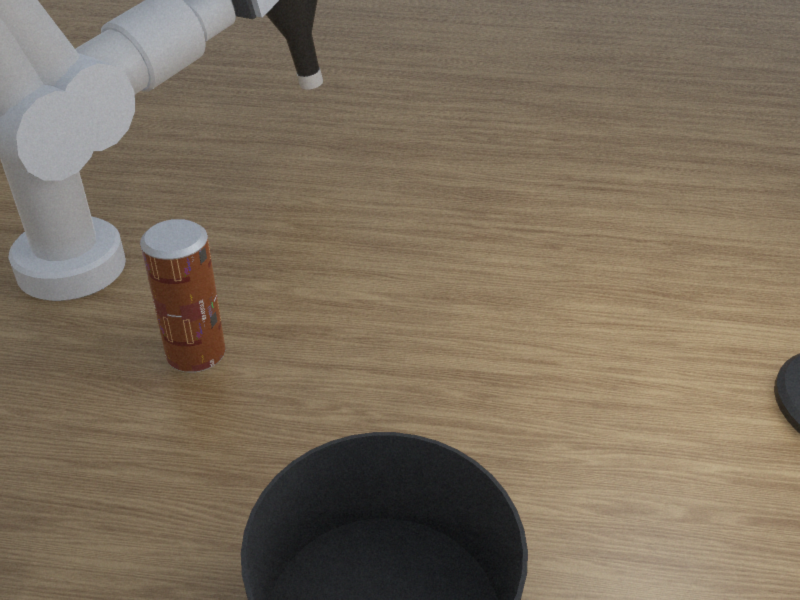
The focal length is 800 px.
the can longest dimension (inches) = 5.4
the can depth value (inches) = 25.7
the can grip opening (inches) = 2.0
